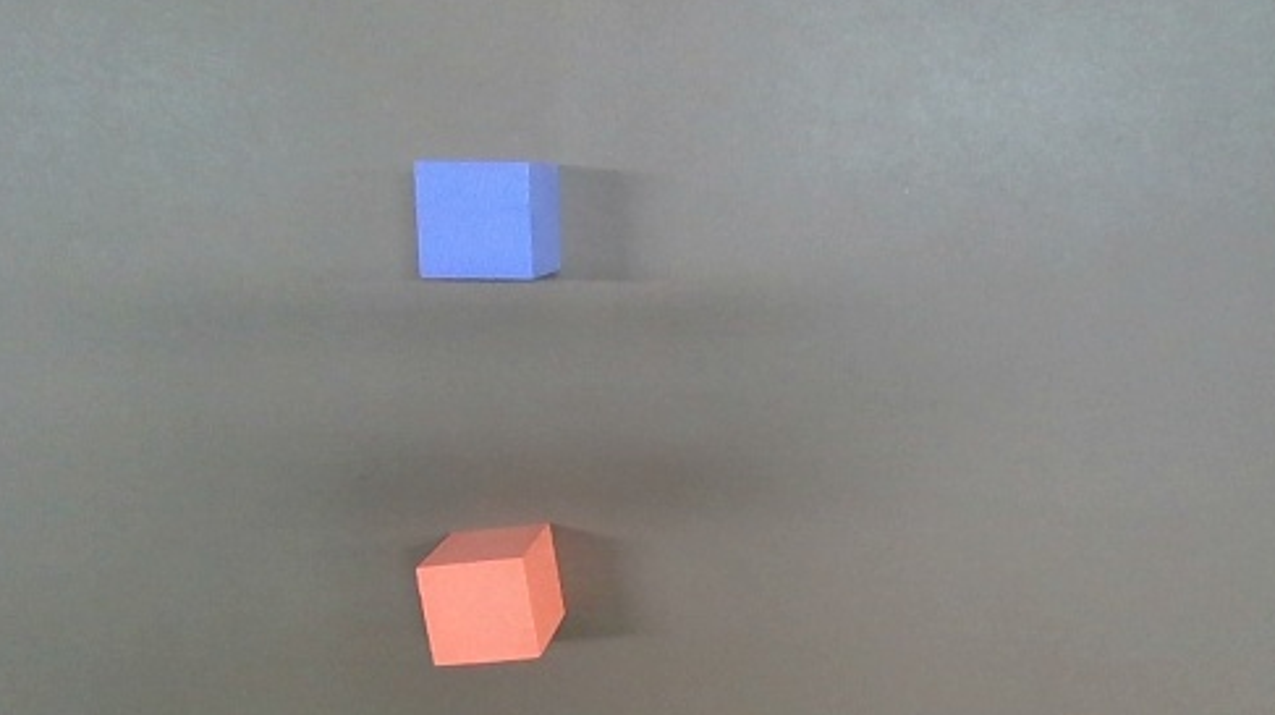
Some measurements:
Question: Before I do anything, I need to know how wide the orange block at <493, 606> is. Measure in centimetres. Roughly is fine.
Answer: 8cm

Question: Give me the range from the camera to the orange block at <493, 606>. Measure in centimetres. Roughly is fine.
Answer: 56cm

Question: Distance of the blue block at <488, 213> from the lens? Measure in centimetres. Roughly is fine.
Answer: 52cm

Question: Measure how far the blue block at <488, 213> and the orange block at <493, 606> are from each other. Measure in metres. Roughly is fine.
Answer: 0.22m

